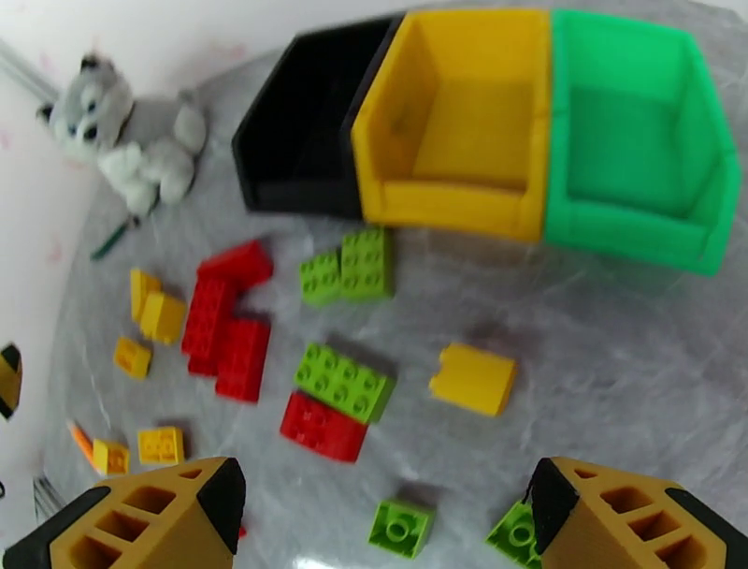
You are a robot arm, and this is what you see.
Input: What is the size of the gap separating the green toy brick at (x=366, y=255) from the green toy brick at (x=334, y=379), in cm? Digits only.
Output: 3.6
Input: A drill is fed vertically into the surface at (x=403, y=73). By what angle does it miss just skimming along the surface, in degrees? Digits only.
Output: 1
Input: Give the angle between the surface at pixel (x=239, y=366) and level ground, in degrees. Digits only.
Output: 10
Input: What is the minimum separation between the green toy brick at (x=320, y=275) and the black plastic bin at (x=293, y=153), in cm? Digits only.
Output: 2.6
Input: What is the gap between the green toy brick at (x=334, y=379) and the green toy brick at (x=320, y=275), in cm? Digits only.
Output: 3.5
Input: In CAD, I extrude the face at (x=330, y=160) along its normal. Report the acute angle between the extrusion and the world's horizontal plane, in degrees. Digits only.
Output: 89
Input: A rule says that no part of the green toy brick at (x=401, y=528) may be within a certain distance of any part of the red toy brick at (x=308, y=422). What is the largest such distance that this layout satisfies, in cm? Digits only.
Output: 3.8
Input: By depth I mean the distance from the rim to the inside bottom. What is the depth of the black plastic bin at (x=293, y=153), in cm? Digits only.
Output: 7.6
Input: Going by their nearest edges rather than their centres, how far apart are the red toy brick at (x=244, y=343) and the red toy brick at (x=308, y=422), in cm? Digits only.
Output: 3.9
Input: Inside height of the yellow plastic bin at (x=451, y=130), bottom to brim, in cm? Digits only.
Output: 7.6
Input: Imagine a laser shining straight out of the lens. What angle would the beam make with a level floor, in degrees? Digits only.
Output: 59
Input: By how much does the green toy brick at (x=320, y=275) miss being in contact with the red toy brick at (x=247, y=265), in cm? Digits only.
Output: 3.9
